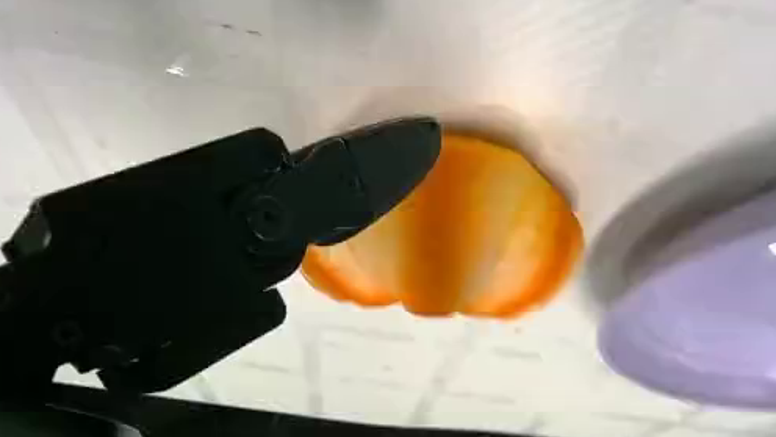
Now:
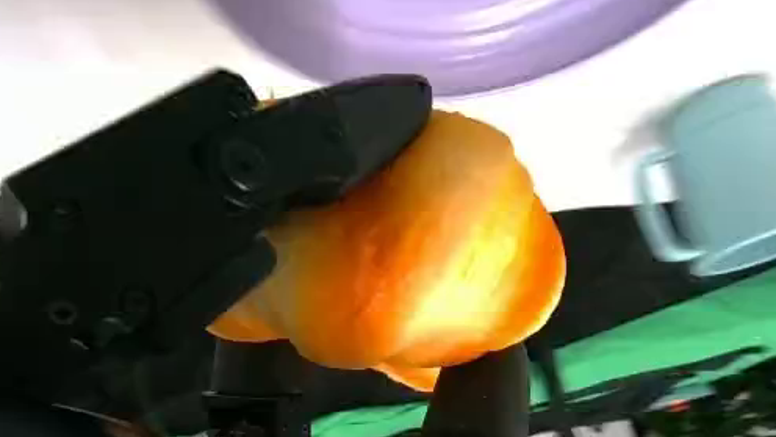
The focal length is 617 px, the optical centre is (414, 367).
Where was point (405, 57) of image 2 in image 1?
[677, 369]
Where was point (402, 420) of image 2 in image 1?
out of view
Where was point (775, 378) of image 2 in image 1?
out of view
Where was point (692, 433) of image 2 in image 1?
out of view
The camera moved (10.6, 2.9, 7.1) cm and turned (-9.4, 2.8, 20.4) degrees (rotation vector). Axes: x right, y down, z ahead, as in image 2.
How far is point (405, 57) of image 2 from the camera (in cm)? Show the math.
In image 1: (677, 369)
Lens distortion: small
Corrected for the turn = (677, 369) rotated by (9.4, -2.8, -20.4) degrees = (615, 182)
Disparity in x = 615 − 405 = 210 px
Pixels from centre = 615 − 414 = 201 px
Depth = (focal length × move right − pixels from centre × move ahead) / disparity = (617 × 10.6 − 201 × 7.1) / 210 = (6540.2 − 1427.1) / 210 = 5113.1 / 210 = 24.3 cm
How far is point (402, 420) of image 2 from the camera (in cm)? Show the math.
In image 1: out of view, so can't triangulate
Estimated depth ≈ 76.5 cm
